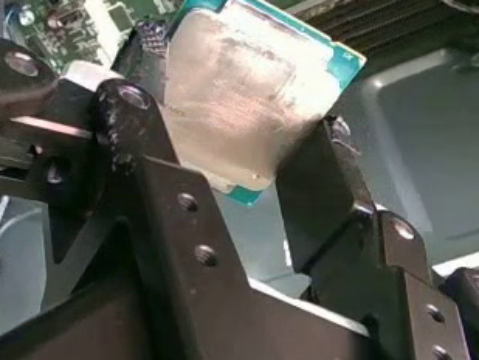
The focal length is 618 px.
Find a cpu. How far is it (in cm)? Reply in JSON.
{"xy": [245, 92], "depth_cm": 14.5}
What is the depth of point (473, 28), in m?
0.327
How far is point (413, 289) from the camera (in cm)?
9.6
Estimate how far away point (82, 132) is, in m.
0.108
